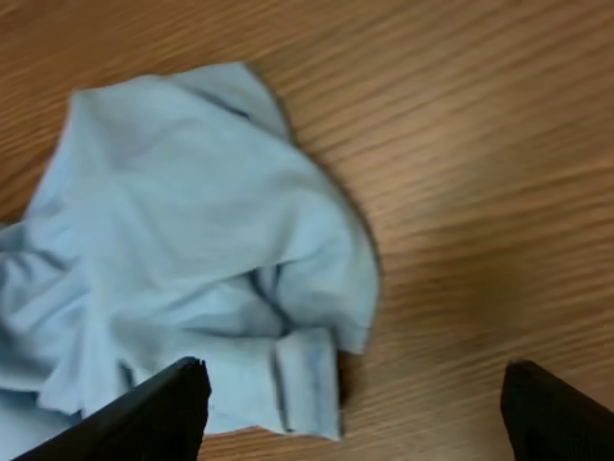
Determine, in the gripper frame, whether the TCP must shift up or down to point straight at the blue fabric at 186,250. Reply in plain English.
For pointing at the blue fabric at 186,250, the required vertical shift in gripper coordinates is down.

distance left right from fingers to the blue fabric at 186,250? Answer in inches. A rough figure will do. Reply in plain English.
The left-right offset of the blue fabric at 186,250 with respect to the end effector is 3 inches left.

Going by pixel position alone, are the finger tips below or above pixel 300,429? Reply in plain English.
The finger tips appear above pixel 300,429 in the image.

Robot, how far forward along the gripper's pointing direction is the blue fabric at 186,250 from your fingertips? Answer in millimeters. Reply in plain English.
The axial distance from the jaws to the blue fabric at 186,250 is 110 millimeters.

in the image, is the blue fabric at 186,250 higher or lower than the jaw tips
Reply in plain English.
The blue fabric at 186,250 is higher in the image.

